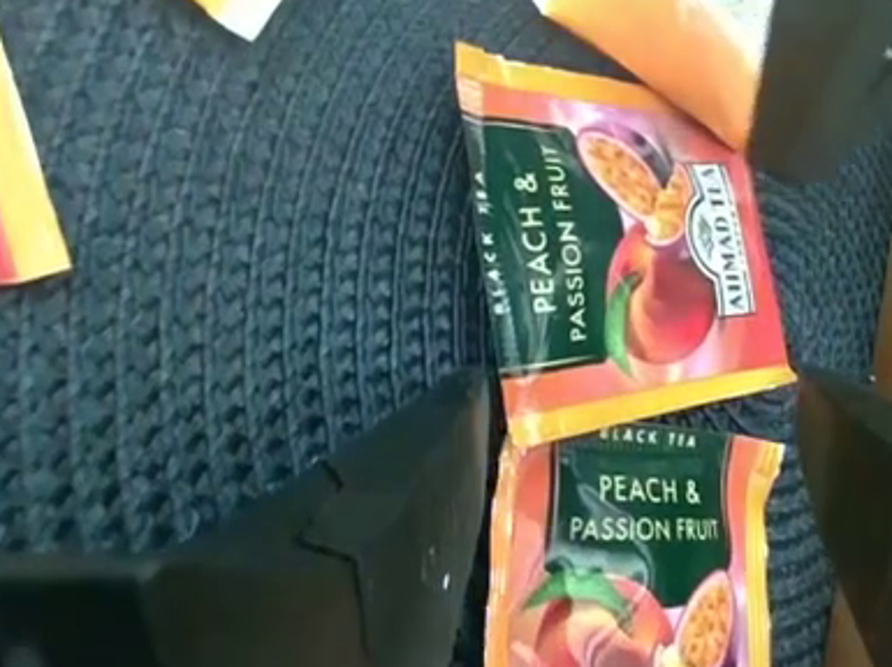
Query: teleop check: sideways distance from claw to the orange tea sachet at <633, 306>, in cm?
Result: Around 0.3 centimetres to the right.
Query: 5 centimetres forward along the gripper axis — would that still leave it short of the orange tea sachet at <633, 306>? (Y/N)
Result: N.
